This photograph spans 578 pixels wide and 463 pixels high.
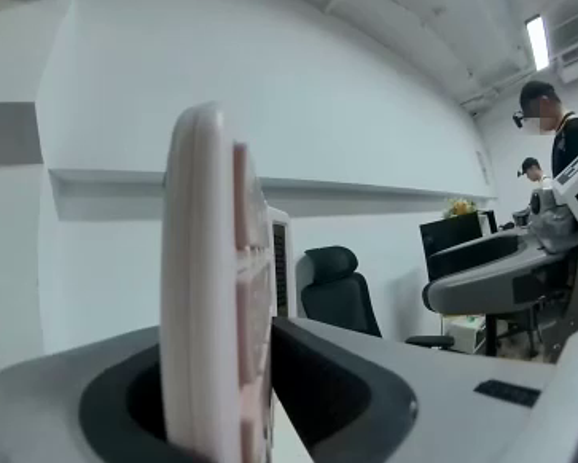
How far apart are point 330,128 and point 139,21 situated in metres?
1.173

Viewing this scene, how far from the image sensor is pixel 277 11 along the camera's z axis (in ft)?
4.357

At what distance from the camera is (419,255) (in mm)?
1958

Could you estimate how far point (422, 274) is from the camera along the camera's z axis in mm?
1944

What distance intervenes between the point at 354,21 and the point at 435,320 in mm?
2945

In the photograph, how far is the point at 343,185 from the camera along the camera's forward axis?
1.362 m

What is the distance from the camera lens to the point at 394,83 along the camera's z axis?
6.836ft

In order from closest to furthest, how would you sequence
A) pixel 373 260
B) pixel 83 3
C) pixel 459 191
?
pixel 83 3, pixel 373 260, pixel 459 191

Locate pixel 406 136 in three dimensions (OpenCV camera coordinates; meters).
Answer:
(1.030, -0.783, 1.908)

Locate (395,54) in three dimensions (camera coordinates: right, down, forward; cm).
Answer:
(138.3, -206.8, 240.9)

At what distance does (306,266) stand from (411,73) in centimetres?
284.5

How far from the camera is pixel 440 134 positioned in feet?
8.203

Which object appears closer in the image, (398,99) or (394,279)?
(394,279)

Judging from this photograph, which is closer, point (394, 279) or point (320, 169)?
point (320, 169)

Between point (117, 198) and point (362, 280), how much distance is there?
50.66 inches

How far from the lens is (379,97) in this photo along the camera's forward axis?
1801 mm

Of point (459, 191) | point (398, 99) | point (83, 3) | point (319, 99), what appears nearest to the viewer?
point (83, 3)

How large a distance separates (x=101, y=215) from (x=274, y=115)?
90.8 cm

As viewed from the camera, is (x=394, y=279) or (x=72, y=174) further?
(x=394, y=279)

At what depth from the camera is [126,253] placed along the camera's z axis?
78.6 centimetres

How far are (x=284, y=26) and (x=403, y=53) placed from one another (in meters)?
2.030

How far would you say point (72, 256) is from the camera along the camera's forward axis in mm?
664

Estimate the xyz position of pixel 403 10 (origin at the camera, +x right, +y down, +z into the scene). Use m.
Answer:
(1.323, -2.229, 1.847)
